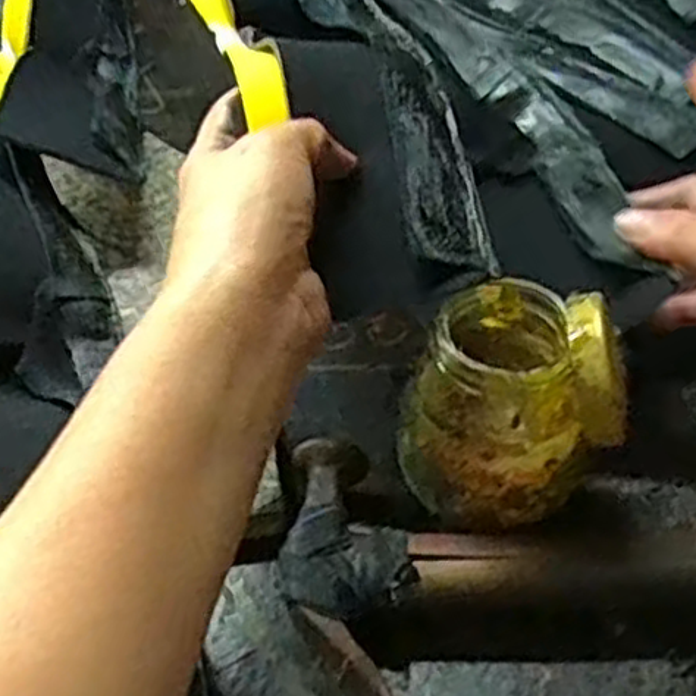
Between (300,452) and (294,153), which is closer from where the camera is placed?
(294,153)

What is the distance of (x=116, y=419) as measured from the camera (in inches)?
10.73

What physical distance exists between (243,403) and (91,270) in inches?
6.38

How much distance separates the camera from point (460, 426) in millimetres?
343

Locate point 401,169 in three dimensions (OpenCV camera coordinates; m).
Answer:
(0.020, -0.068, 0.367)

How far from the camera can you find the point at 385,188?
0.366m

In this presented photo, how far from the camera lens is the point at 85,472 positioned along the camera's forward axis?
0.864 ft

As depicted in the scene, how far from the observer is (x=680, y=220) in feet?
1.221

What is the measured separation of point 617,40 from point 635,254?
0.210m

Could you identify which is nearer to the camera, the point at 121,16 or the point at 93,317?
the point at 93,317

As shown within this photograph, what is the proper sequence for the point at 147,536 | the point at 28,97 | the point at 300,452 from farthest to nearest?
the point at 28,97 → the point at 300,452 → the point at 147,536

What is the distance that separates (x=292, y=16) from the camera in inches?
16.61

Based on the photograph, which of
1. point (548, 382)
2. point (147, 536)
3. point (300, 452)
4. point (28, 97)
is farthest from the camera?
point (28, 97)

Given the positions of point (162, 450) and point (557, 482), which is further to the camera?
point (557, 482)

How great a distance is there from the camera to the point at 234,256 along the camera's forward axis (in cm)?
29.9

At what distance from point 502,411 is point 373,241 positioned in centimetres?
8.1

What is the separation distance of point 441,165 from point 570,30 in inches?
9.25

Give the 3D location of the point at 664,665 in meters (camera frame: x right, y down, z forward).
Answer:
(0.112, 0.113, 0.349)

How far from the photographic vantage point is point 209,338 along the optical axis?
287 millimetres

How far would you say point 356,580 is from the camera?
0.344 m

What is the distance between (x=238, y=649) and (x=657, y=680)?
0.149 metres

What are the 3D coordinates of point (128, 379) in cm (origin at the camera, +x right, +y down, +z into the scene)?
(-6.4, 0.9, 28.2)

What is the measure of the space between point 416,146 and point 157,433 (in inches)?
6.47
